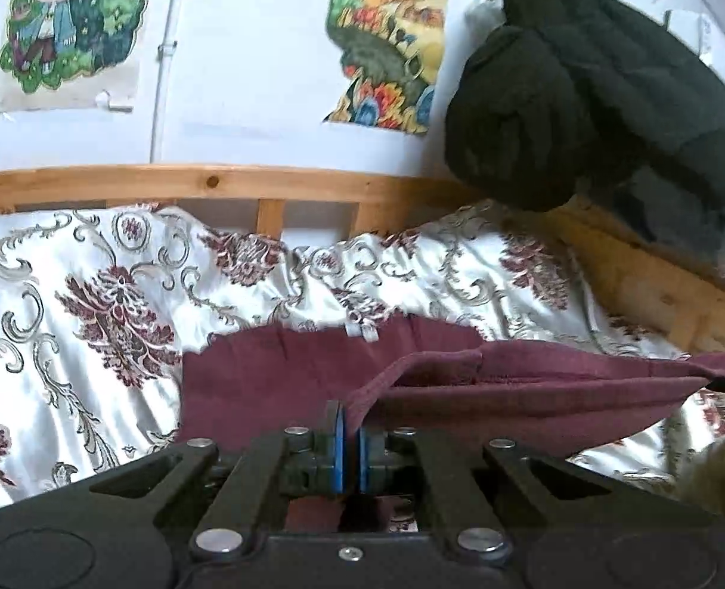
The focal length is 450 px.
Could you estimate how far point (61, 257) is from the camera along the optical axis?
44.8 cm

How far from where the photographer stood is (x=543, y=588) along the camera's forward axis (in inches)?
1.82

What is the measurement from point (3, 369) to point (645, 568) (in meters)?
0.454

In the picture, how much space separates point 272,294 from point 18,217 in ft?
1.279

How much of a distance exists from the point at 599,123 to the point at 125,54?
758mm

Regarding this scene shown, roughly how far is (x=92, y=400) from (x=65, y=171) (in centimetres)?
40.8

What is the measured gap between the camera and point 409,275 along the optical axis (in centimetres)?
73.1

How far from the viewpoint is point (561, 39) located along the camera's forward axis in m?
0.594

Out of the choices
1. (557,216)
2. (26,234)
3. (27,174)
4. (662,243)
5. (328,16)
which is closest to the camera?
(26,234)

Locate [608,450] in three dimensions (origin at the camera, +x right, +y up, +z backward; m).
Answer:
(0.305, -0.191, -0.467)

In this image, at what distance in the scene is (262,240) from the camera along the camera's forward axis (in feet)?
2.384

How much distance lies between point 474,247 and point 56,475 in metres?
0.702

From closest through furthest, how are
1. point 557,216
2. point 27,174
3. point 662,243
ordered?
point 27,174, point 662,243, point 557,216

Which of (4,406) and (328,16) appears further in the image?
(328,16)

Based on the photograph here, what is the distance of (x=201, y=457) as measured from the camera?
0.085 metres

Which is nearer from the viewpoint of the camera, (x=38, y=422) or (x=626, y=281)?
(x=38, y=422)

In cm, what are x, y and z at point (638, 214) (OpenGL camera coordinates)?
(45.1, 13.2, -61.9)

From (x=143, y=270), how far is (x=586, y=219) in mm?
778

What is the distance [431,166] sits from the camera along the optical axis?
0.930m

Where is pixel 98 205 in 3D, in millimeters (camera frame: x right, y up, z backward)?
(-412, 141, -601)

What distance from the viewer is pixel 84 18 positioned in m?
0.514

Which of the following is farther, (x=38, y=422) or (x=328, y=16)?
(x=328, y=16)

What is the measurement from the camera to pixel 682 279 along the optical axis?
60.6 cm
